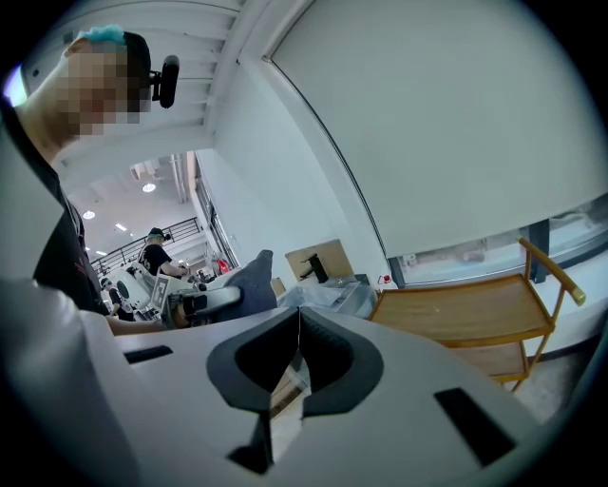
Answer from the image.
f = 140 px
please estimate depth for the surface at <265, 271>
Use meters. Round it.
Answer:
0.21 m
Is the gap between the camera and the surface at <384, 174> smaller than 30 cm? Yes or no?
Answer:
no
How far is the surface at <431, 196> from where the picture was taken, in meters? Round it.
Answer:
0.52 m
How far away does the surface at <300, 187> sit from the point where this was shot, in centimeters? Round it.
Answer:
83 cm
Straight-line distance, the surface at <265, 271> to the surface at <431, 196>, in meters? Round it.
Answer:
0.78 m
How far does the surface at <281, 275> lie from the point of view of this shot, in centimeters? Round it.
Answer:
148 cm
